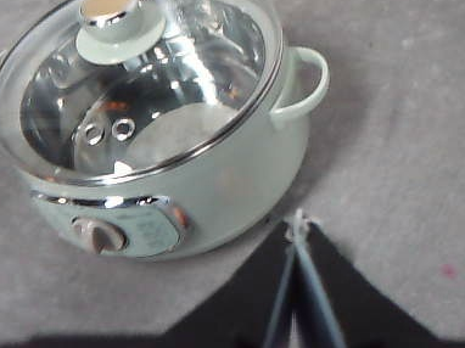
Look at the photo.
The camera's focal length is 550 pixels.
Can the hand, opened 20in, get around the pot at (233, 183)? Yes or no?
yes

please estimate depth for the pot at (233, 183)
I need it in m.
Roughly 0.407m from the viewpoint.

